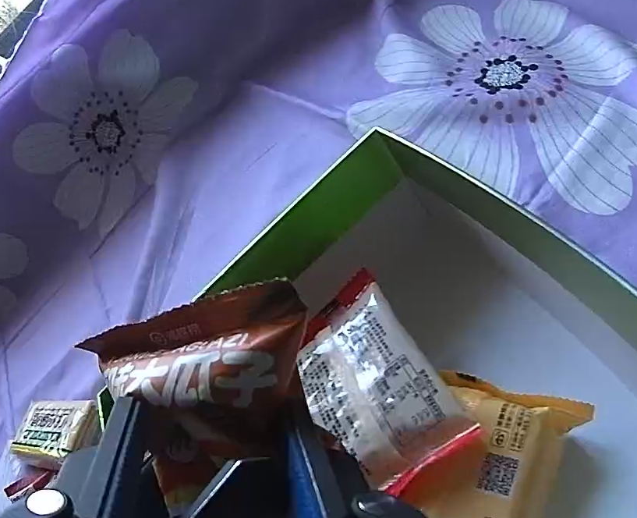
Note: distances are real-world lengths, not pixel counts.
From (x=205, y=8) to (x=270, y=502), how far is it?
20.12 inches

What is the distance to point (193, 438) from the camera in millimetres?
109

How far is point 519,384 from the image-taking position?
19.0 centimetres

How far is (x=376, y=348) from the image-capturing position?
18.9cm

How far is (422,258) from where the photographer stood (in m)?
0.25

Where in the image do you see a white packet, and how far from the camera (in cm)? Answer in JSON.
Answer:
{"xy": [374, 384], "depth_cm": 17.9}

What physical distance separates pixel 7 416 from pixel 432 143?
457 mm

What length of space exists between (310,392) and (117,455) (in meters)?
0.12

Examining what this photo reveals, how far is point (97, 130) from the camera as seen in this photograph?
1.695ft

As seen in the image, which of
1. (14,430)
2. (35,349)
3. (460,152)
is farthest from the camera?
(35,349)

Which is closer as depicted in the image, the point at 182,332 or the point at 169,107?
the point at 182,332

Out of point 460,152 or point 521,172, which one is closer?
point 521,172

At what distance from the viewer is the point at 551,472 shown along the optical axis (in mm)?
148

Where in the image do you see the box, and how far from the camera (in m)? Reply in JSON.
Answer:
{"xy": [561, 252], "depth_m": 0.145}

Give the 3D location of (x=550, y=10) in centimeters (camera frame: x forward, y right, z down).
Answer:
(32.4, 20.2, -20.2)

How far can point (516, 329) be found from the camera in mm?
204

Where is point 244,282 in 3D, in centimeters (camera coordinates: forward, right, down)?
(23.0, -3.6, 1.1)

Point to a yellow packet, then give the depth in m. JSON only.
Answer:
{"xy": [507, 455], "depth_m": 0.149}

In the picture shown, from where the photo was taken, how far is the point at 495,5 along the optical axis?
0.36 metres

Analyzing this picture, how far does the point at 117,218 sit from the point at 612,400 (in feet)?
1.54
